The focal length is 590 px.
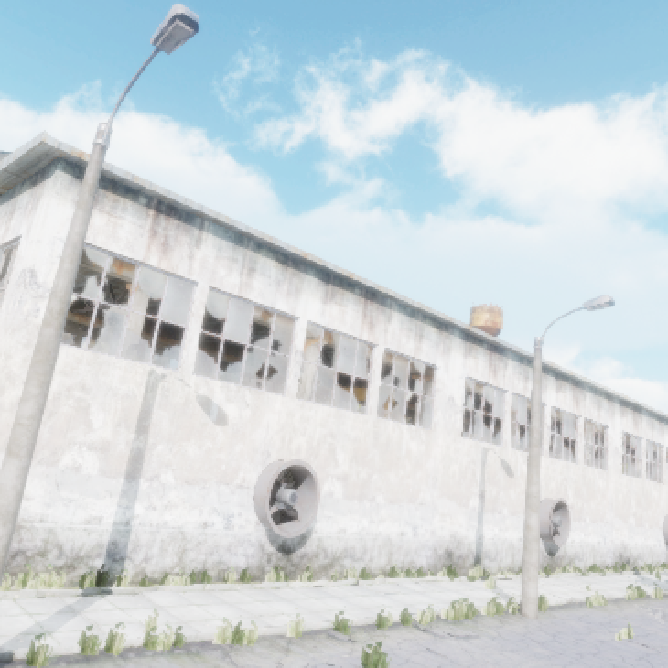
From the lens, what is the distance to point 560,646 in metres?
17.2

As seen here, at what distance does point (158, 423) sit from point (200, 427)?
1.36 metres

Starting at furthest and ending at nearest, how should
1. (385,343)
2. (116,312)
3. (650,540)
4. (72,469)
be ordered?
(650,540) → (116,312) → (385,343) → (72,469)

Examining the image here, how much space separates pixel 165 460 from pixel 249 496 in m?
3.20

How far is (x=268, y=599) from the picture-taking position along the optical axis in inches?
635

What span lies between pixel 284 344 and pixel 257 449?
2012 centimetres

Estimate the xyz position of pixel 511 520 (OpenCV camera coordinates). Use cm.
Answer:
(785, 837, 2886)

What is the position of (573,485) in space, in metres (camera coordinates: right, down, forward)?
(12.47, 7.90, 33.88)

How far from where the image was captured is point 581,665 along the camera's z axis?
15837 mm

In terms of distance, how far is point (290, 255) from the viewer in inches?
752

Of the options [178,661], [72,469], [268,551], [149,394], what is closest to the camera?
[178,661]

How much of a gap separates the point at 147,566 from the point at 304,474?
5.57 metres

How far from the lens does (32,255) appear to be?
13.1 meters

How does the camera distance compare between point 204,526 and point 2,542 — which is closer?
point 2,542

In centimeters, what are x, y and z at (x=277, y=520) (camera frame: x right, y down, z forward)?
(-189, 574, 1880)

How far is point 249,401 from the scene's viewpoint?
1782 cm

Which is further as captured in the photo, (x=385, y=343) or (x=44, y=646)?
(x=385, y=343)

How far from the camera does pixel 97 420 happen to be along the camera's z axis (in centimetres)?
1426

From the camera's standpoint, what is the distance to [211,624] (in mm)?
13132

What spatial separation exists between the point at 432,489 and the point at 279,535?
8128 mm

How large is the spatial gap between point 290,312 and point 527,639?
11153mm

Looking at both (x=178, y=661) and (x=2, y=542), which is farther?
(x=178, y=661)

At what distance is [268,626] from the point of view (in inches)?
524
